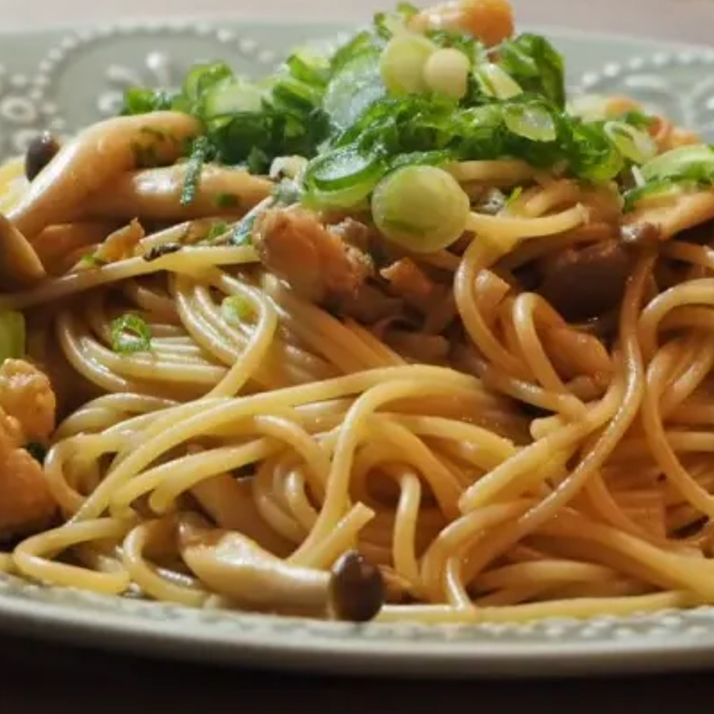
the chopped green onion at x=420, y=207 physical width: 1.4 cm.
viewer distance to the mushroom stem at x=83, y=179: 44.9 cm.
